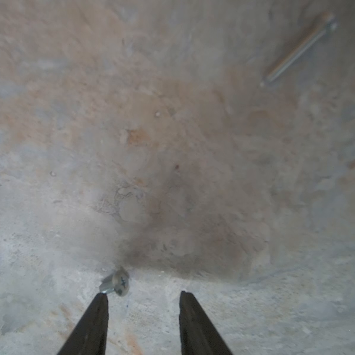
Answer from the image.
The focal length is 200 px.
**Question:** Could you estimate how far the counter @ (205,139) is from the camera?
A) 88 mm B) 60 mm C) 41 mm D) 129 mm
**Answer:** A

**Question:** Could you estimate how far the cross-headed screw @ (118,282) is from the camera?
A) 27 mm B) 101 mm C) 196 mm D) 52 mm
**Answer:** B

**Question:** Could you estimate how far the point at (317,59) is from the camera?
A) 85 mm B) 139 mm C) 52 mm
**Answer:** A

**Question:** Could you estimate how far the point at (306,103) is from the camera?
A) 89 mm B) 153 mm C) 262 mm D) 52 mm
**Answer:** A

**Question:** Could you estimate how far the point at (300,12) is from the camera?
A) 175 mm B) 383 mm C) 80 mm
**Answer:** C

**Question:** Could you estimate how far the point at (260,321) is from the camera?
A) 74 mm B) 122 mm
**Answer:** B

